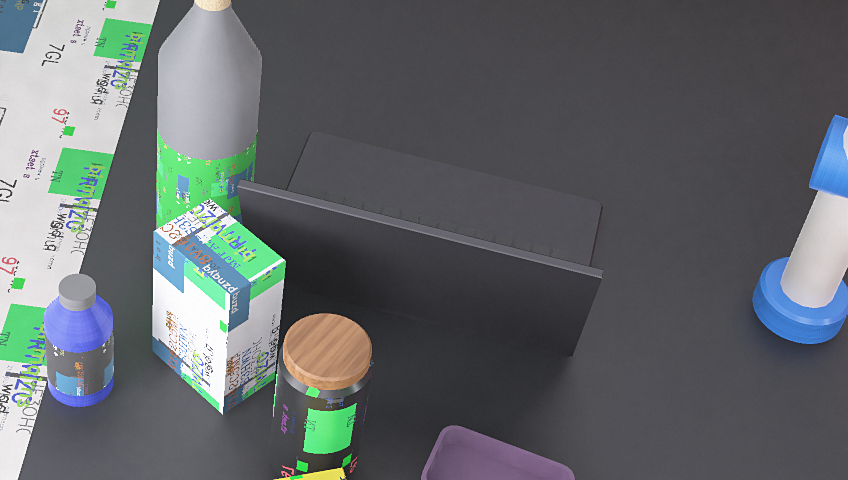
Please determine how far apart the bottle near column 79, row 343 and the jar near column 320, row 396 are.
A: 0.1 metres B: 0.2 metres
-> B: 0.2 metres
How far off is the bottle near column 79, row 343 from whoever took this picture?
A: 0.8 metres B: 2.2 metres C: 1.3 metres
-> C: 1.3 metres
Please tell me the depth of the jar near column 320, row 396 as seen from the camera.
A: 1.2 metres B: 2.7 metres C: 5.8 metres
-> A: 1.2 metres
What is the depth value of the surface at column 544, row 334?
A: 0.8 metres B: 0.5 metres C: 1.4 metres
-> C: 1.4 metres
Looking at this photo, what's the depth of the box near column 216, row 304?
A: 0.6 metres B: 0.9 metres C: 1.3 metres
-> C: 1.3 metres
